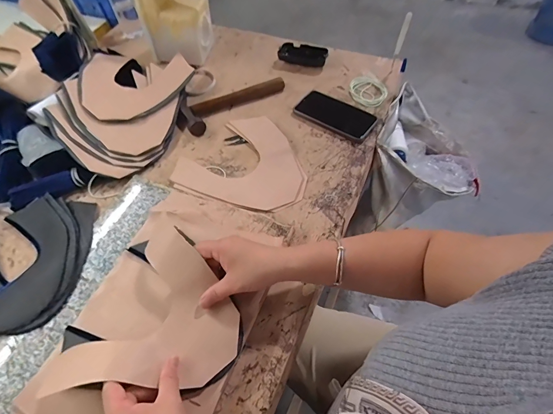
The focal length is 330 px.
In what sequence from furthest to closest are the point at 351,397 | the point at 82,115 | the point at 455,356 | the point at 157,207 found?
1. the point at 82,115
2. the point at 157,207
3. the point at 351,397
4. the point at 455,356

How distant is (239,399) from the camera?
0.391 metres

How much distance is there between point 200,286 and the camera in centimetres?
41.6

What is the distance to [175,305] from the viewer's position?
403 mm

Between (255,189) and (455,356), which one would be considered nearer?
(455,356)

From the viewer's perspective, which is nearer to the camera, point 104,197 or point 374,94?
point 104,197

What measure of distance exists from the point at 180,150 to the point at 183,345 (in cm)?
36.5

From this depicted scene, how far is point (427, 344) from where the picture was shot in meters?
0.270

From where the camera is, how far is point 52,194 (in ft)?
1.849

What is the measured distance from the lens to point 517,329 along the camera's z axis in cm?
22.7

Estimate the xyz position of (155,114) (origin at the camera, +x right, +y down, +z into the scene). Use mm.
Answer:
(-233, -179, 635)

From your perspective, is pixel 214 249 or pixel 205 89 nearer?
pixel 214 249

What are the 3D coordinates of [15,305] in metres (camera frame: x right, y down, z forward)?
(-0.347, 0.130, 0.439)

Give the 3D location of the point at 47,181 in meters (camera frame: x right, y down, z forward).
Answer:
(-0.396, -0.044, 0.568)

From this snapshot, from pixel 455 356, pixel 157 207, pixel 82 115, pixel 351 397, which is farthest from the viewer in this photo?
pixel 82 115

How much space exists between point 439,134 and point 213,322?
1.992 ft

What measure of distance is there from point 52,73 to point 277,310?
61.9 centimetres

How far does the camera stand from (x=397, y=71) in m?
0.708

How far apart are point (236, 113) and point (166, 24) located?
0.821 ft

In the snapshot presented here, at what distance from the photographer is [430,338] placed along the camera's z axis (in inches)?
10.72

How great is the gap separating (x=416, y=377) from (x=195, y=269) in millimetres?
269

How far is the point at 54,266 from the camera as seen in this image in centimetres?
46.9

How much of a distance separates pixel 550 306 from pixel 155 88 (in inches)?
26.92
